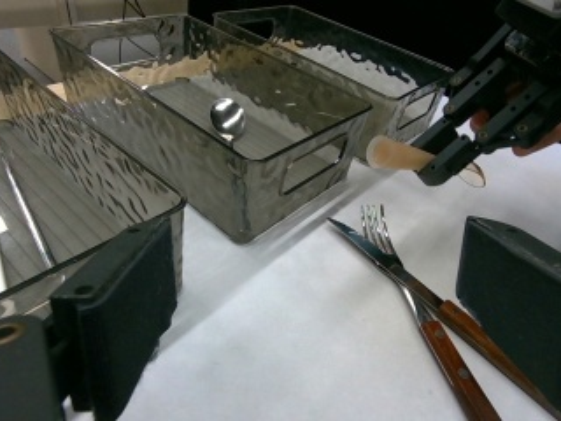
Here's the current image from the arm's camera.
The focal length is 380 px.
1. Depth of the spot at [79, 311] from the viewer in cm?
~6.3 centimeters.
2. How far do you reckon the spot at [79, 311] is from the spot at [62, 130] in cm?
~25.6 centimeters.
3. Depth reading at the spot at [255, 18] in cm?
~52.1 centimeters.
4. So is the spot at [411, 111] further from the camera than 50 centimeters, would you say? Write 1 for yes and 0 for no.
0
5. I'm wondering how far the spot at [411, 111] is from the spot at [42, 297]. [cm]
~36.3 centimeters.
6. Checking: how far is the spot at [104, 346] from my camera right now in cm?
~6.7 centimeters.
